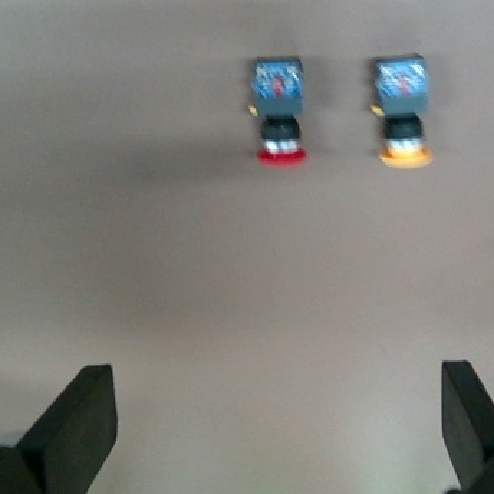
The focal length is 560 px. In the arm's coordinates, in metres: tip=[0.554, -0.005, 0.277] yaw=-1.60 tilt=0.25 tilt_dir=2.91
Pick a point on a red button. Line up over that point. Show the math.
Red button: pixel (279, 119)
Going straight down, the gripper lands at: (315, 119)
Offset right in the picture ~ -0.025 m
Offset up in the picture ~ 0.005 m
Picture right, in the arm's axes = (cos(yaw), sin(yaw)) = (cos(-1.60), sin(-1.60)) = (-0.029, -1.000)
Picture up, in the arm's axes = (-sin(yaw), cos(yaw)) = (1.000, -0.029)
Move = offset right * picture right + offset up * picture up = -0.025 * (-0.029, -1.000) + 0.005 * (1.000, -0.029) = (0.006, 0.025) m
Target = tip + move = (0.554, -0.005) + (0.006, 0.025) = (0.560, 0.020) m
Distance to move = sqrt(0.006**2 + 0.025**2) = 0.026 m
Lined up already (within 0.02 m)? 0.026 >= 0.02, so no
